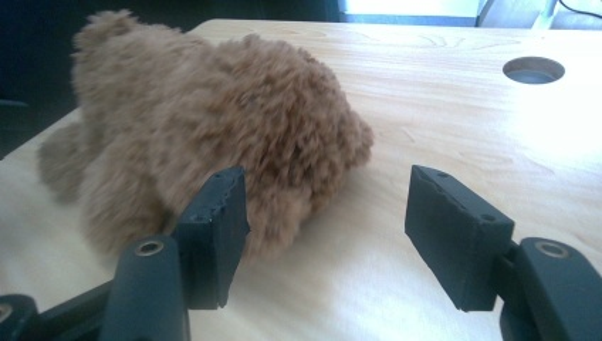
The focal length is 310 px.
the plush bear seen at (213, 121) to the surface at (324, 121) dist: 6.8 centimeters
the surface at (324, 121) depth value: 19.8 centimeters
camera depth of the plush bear seen at (213, 121): 18.3 centimeters
depth to the surface at (584, 127): 24.1 centimeters
range to the surface at (318, 284): 20.1 centimeters
